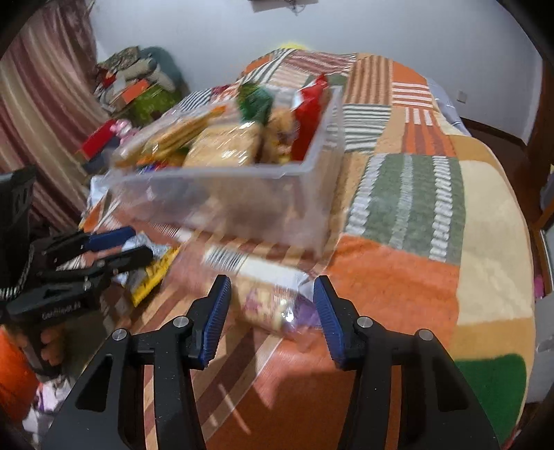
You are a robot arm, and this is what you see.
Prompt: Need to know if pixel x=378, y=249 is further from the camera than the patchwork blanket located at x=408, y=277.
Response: yep

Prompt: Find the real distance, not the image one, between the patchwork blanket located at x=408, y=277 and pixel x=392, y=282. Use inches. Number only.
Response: 0.5

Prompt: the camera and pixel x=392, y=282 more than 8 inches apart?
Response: nope

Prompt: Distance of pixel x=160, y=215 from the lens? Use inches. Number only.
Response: 8.0

